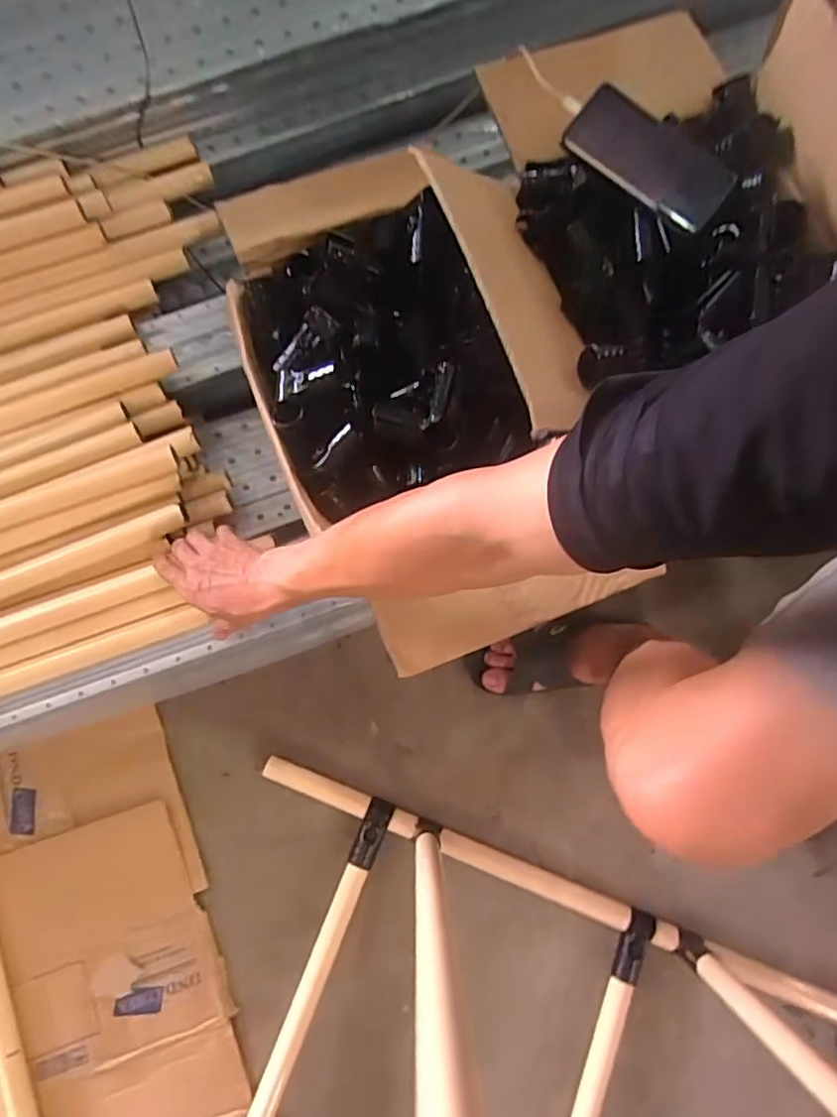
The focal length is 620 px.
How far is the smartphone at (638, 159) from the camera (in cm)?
60.4
